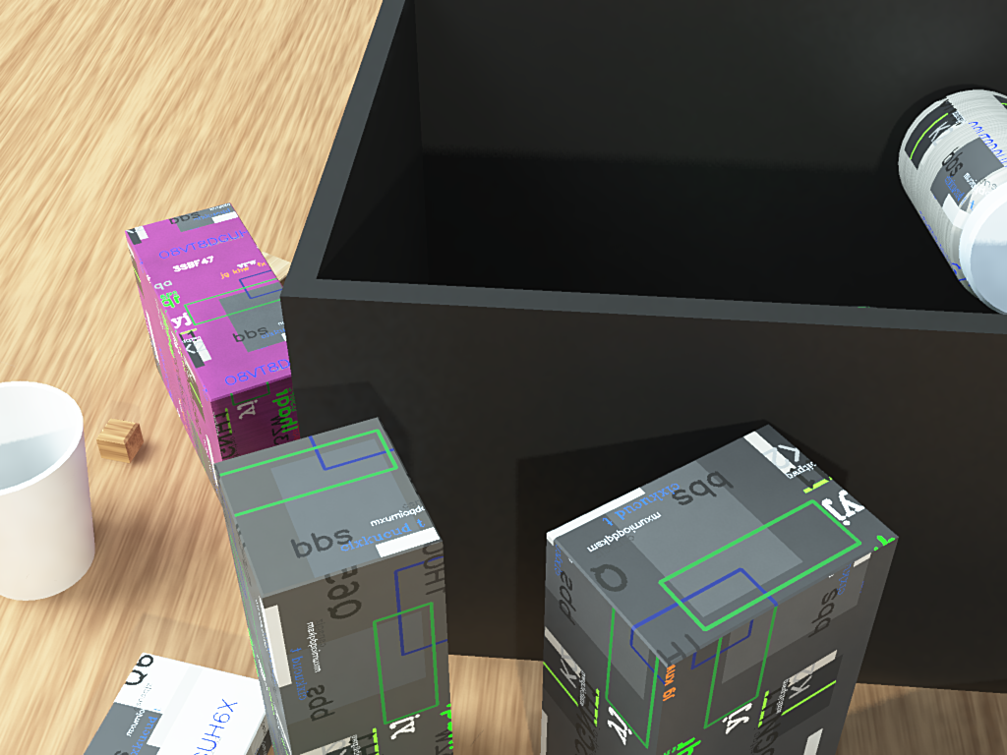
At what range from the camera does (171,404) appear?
789 millimetres

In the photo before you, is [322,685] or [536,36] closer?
[322,685]

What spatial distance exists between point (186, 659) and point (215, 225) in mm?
245

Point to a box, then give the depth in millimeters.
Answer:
(216, 332), 676 millimeters

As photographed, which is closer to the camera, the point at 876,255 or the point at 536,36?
the point at 536,36

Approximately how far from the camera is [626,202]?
31.87 inches

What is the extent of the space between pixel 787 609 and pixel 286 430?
301 mm

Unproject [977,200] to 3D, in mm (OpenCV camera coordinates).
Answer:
(222, -83, 619)

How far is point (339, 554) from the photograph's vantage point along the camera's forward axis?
0.444m

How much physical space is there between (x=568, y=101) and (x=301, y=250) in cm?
28.5

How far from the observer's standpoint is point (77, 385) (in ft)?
2.629

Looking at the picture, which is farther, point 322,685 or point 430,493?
point 430,493

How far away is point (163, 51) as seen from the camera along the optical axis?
112.0 cm

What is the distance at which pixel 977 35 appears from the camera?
0.719 meters

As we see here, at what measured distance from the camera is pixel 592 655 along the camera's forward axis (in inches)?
19.17

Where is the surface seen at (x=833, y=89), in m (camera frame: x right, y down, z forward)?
(0.187, -0.163, 0.748)

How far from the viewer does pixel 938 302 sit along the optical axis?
0.839 metres

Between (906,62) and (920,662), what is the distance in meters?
0.329
